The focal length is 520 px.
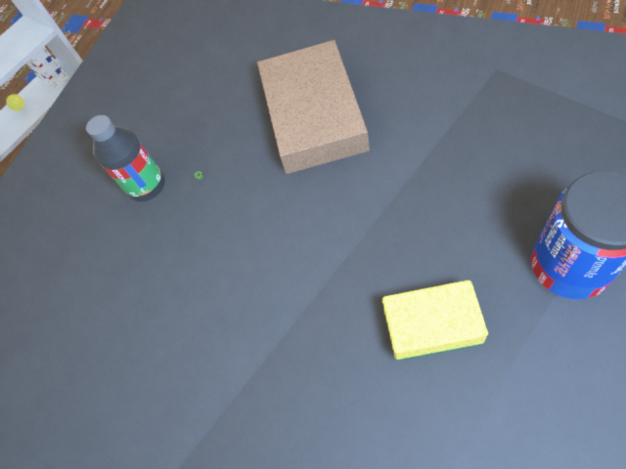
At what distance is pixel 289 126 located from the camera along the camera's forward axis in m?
0.69

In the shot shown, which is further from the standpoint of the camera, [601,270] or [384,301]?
[384,301]

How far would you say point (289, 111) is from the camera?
2.314ft

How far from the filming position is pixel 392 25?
80.8 cm

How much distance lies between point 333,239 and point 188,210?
20.6 centimetres

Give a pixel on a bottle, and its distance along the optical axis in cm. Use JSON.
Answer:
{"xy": [125, 159], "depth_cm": 64.9}

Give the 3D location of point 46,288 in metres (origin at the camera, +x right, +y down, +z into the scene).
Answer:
(-0.350, 0.071, 0.684)

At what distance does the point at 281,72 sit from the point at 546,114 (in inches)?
14.35

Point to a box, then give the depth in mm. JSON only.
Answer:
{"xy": [312, 107], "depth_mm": 702}

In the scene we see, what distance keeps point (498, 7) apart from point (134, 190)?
5.027 ft

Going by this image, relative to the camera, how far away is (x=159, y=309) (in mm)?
645

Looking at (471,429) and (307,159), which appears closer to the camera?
(471,429)

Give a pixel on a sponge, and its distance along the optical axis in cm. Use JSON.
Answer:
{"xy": [434, 320], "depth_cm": 54.7}

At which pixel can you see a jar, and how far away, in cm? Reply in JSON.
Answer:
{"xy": [584, 237], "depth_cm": 46.7}

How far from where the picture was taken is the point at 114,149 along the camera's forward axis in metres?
0.64

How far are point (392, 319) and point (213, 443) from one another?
233 mm

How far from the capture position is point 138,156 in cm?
66.4

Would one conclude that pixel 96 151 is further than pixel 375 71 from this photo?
No

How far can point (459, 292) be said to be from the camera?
55.7cm

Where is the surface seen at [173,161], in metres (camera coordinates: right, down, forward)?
(-0.201, -0.105, 0.750)

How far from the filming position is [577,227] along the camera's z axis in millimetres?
468
